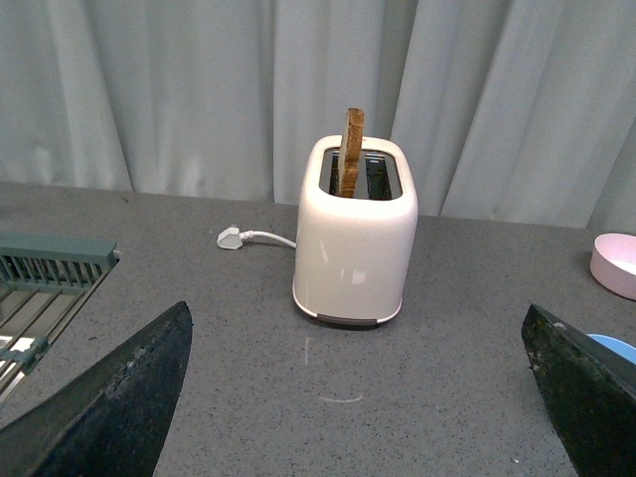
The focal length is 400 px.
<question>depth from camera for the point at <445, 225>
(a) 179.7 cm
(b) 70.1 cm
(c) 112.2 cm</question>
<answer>(b)</answer>
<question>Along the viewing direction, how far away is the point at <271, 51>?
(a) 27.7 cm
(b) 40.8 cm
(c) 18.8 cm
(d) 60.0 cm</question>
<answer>(d)</answer>
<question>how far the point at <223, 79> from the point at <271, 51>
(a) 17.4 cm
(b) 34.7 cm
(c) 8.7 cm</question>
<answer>(c)</answer>
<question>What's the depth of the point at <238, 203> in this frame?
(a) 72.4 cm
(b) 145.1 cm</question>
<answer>(a)</answer>
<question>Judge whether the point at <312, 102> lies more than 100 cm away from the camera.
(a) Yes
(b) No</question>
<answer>(b)</answer>
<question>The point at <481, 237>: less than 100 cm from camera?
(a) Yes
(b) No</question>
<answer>(a)</answer>
